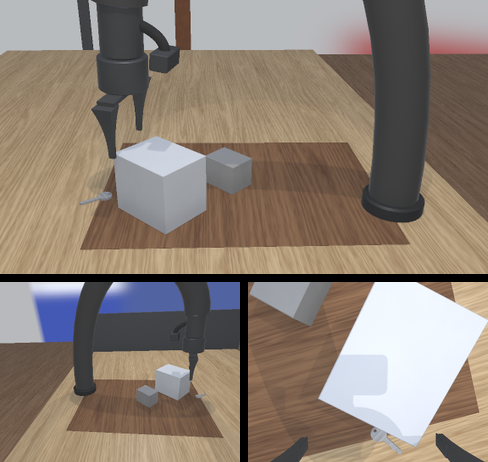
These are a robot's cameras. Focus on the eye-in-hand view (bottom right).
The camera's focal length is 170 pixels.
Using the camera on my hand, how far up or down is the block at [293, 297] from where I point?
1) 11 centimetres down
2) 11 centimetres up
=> 2) 11 centimetres up
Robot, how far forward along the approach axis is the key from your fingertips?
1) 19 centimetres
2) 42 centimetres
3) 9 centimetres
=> 3) 9 centimetres
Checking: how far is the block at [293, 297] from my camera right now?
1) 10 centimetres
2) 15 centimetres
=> 2) 15 centimetres
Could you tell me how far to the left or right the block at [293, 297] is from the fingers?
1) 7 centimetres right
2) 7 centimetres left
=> 2) 7 centimetres left
